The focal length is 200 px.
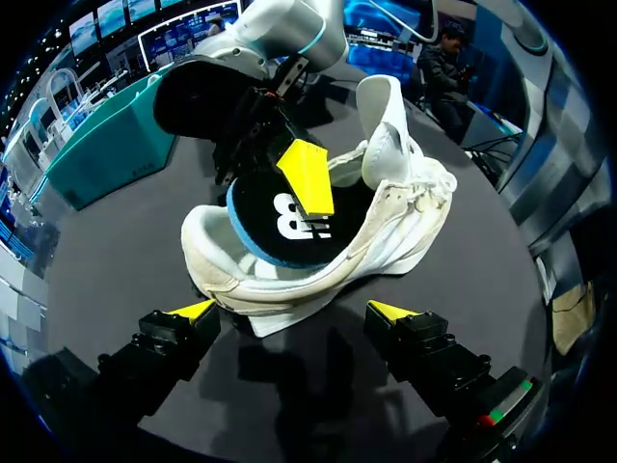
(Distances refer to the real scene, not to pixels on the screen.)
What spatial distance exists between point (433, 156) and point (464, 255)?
197 millimetres

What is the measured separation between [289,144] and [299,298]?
0.09 meters

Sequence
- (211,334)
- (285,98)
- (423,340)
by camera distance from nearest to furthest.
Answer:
1. (423,340)
2. (211,334)
3. (285,98)

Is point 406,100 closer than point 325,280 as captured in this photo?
No

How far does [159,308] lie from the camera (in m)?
0.17

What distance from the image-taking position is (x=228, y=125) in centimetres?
14.0

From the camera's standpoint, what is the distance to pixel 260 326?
157 millimetres

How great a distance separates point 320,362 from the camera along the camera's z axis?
15.3cm

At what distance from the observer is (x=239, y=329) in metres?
0.17

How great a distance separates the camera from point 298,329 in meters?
0.17

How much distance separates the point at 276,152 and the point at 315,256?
6.4cm

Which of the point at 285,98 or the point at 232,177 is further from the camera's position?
the point at 232,177

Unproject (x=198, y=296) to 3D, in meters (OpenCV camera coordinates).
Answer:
(-0.107, 0.067, 0.182)

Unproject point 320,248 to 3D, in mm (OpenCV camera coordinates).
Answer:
(10, 10, 114)

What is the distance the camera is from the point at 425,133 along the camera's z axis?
343 millimetres

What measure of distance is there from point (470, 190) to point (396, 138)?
294 mm

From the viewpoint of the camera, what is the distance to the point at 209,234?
0.10 meters
